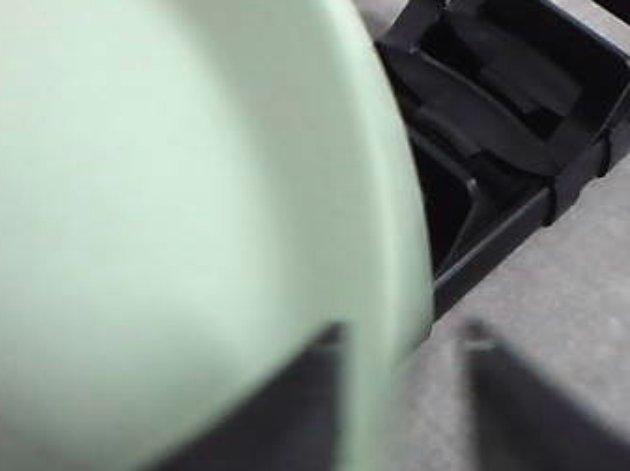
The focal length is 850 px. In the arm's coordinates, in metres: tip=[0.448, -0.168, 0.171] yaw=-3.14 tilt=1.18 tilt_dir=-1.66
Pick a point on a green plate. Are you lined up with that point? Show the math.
Green plate: pixel (105, 161)
Where the gripper would land if it went straight down: (404, 348)
Offset right in the image ≈ -0.062 m
Offset up in the image ≈ 0.061 m
Image right, in the arm's axes = (cos(yaw), sin(yaw)) = (cos(-3.14), sin(-3.14)) = (-1.000, -0.002)
Image up, in the arm's axes = (-sin(yaw), cos(yaw)) = (0.002, -1.000)
Move = offset right · image right + offset up · image up = -0.062 · (-1.000, -0.002) + 0.061 · (0.002, -1.000) = (0.062, -0.061) m
New position = tip + move = (0.448, -0.168) + (0.062, -0.061) = (0.510, -0.229) m
Length of the move = √(0.062² + (-0.061)²) = 0.087 m
Lined up (within 0.02 m)? 0.087 ≥ 0.02, so no
